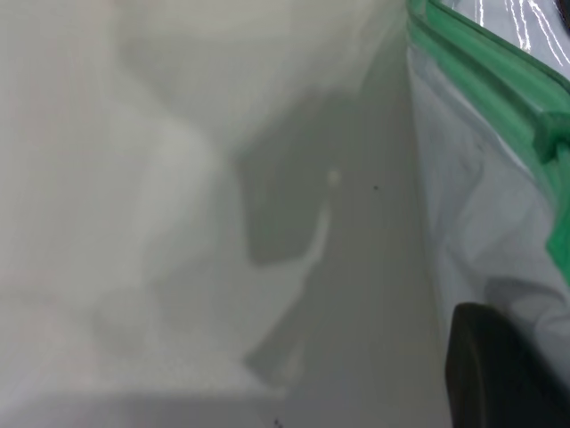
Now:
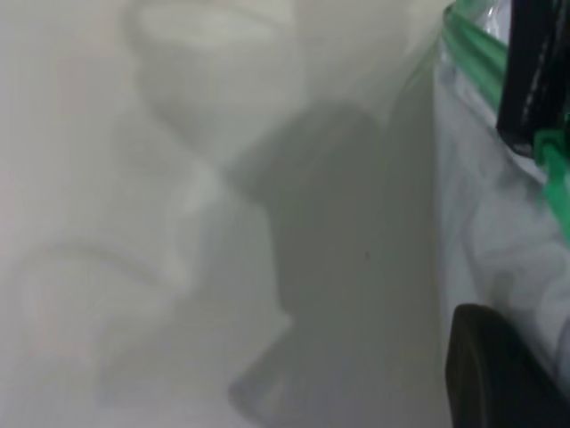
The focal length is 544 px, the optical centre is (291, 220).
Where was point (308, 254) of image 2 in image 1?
[306, 190]
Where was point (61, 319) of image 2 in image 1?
[35, 260]
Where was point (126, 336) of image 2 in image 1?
[107, 278]
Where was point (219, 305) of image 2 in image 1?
[208, 245]
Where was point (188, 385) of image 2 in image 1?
[175, 330]
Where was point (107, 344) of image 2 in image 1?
[86, 287]
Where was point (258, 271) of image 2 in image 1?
[251, 208]
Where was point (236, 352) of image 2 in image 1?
[227, 295]
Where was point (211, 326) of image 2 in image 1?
[200, 268]
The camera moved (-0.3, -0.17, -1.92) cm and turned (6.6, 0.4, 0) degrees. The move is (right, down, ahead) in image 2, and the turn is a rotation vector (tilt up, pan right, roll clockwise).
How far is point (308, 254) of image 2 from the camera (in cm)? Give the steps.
In image 1: (306, 190)
Lens distortion: small
Corrected for the turn = (306, 190) rotated by (-6.6, -0.4, 0) degrees = (302, 253)
Shift in x = 302 - 308 = -6 px, too small to triangulate
Depth by eye ≈ 22.9 cm
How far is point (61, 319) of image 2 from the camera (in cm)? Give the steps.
In image 1: (35, 260)
Lens distortion: small
Corrected for the turn = (35, 260) rotated by (-6.6, -0.4, 0) degrees = (26, 324)
Shift in x = 26 - 61 = -35 px
Pixels from centre = 26 - 291 = -265 px
Depth = (focal length × move right - pixels from centre × move ahead) / shift = (544 × (-0.3) - (-265) × (-1.92)) / (-35) = (-163.2 - 508.8) / (-35) = -672 / (-35) = 19.2 cm
